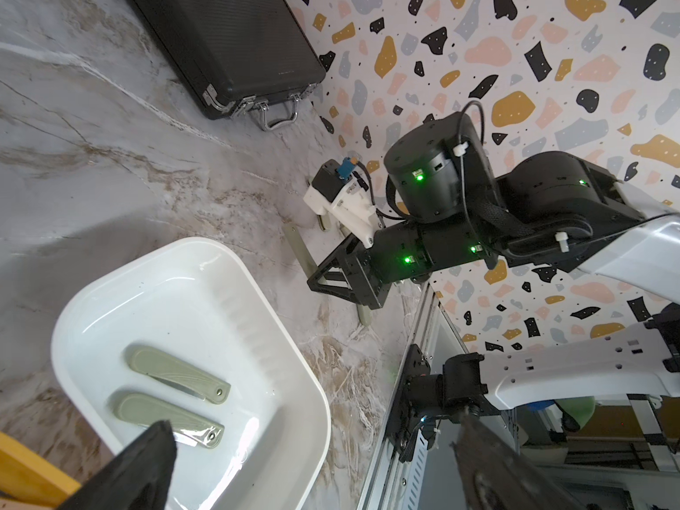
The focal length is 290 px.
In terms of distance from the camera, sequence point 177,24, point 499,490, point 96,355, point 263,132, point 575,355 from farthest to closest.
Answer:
point 263,132, point 575,355, point 177,24, point 96,355, point 499,490

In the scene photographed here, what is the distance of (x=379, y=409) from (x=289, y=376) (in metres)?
0.223

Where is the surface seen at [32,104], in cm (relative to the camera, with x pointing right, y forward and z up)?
(-27.8, 24.9, 12.8)

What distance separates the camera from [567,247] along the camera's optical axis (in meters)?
0.235

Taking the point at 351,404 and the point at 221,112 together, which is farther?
the point at 351,404

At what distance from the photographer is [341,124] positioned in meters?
0.690

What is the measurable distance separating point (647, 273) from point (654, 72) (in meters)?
0.418

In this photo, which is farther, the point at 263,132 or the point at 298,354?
the point at 263,132

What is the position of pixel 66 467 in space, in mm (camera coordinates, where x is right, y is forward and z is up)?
(-199, 193, -144)

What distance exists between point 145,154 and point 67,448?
26.6 cm

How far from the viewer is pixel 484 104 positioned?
58.1cm

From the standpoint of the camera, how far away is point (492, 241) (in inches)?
10.54

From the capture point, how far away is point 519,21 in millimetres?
516

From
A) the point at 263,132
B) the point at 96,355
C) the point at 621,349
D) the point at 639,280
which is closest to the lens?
the point at 96,355

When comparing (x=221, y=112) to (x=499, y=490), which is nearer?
(x=499, y=490)

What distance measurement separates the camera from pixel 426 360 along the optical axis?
63.3 cm

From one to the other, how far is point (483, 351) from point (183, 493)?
2.551 feet

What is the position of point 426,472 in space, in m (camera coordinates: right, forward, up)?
(0.149, 0.517, -0.356)

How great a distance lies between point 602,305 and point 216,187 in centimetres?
78.4

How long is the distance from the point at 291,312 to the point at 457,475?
19.09 inches

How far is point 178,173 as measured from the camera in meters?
0.339

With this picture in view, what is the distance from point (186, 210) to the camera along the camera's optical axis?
0.331 meters

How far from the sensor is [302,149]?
550mm
